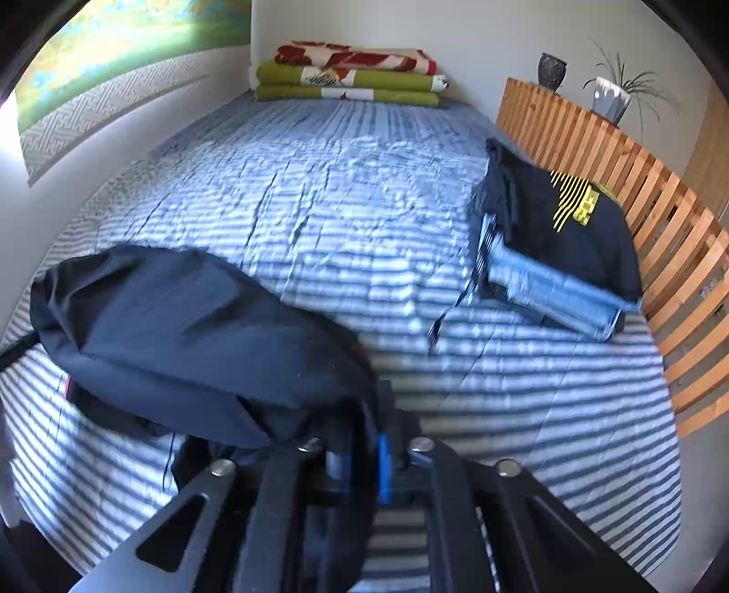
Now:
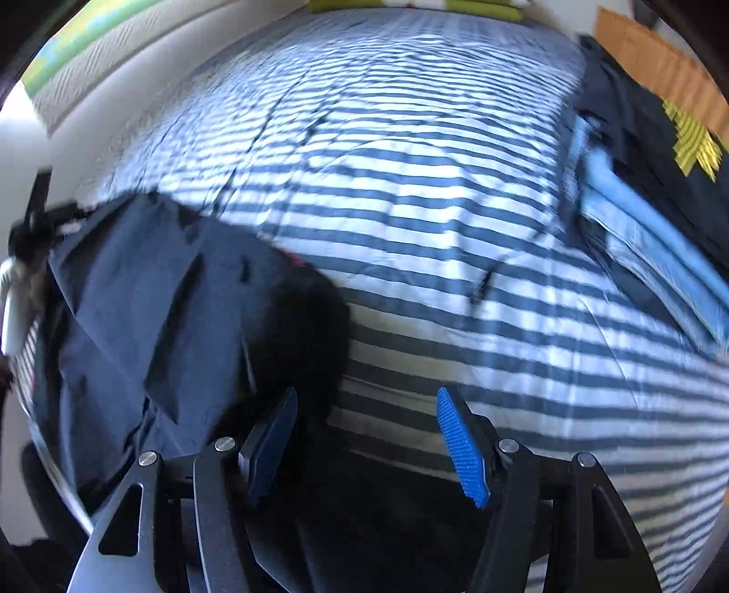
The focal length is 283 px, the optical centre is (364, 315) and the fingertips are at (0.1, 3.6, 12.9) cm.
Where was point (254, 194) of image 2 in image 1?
[265, 282]
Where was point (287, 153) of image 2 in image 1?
[284, 252]
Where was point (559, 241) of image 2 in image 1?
[476, 297]
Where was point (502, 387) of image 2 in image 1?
[459, 389]
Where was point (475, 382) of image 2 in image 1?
[442, 388]
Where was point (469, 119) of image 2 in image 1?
[408, 221]
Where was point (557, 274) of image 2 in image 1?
[478, 317]
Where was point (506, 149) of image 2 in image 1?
[436, 242]
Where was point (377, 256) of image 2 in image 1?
[366, 324]
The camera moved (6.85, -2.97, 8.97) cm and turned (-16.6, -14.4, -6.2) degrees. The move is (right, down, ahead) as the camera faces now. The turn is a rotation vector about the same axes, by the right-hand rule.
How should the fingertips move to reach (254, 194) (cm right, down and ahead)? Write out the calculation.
Same point in image 1: (265, 282)
Lens distortion: too large to triangulate
Depth by eye: about 22.0 cm
Right of the camera: about -9.8 cm
Down from the camera: about -10.7 cm
From the fingertips = (right, down, depth) - fingertips = (-9.8, -10.7, 22.0) - (0.1, 3.6, 12.9) = (-9.9, -14.3, 9.1) cm
Between the fingers? no
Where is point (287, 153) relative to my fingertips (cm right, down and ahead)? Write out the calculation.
Same point in image 1: (284, 252)
Lens distortion: too large to triangulate
Depth by eye: about 23.3 cm
Right of the camera: about -7.4 cm
Down from the camera: about -15.6 cm
From the fingertips = (right, down, depth) - fingertips = (-7.4, -15.6, 23.3) - (0.1, 3.6, 12.9) = (-7.5, -19.2, 10.4) cm
Between the fingers? no
